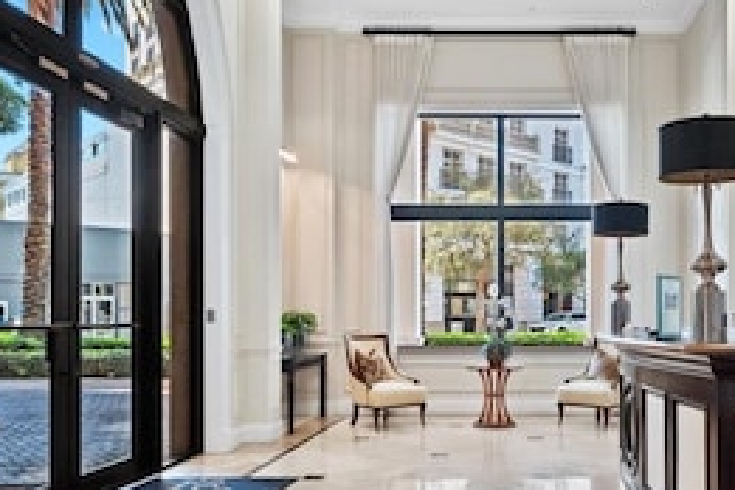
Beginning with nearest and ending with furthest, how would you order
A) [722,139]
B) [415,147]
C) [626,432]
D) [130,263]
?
1. [722,139]
2. [626,432]
3. [130,263]
4. [415,147]

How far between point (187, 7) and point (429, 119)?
3.39m

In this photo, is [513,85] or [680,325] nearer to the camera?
[680,325]

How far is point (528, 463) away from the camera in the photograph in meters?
5.95

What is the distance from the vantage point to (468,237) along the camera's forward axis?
937 centimetres

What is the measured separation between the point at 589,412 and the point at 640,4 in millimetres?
4428

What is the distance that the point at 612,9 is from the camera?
28.1 feet

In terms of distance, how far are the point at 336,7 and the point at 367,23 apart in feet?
1.28

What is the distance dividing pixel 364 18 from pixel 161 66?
328 centimetres

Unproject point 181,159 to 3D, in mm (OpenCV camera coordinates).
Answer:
(-1390, -642, 6745)

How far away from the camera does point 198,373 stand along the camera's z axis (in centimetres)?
679

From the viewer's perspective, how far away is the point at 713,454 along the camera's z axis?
123 inches

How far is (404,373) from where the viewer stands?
29.8 ft

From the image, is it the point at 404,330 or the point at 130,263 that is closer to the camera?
the point at 130,263

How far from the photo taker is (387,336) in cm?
893

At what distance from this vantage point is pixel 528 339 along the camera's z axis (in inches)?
351

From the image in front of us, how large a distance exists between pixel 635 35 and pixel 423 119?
2578 mm

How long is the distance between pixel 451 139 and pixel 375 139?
0.94 meters

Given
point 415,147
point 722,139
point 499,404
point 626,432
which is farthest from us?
point 415,147

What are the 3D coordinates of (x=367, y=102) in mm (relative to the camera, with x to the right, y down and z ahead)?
(72, -1556, 9292)

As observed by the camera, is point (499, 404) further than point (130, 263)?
Yes

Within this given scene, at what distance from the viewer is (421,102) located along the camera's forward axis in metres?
9.29

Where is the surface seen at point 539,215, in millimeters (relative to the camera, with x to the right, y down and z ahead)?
(2029, -333, 9196)
